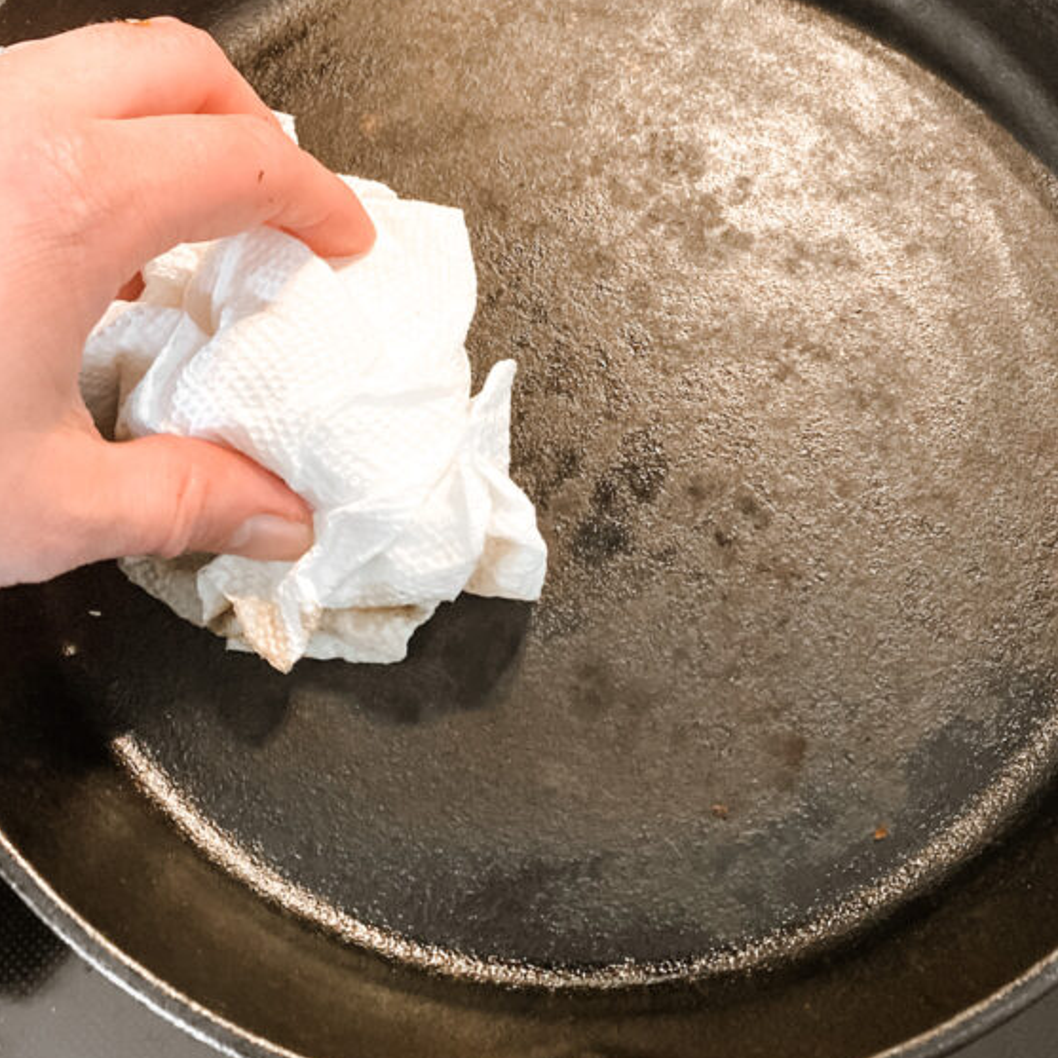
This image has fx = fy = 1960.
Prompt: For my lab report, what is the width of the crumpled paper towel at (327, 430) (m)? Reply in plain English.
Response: roughly 0.094 metres

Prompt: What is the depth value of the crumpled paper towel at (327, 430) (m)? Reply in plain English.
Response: It's 0.415 metres away.

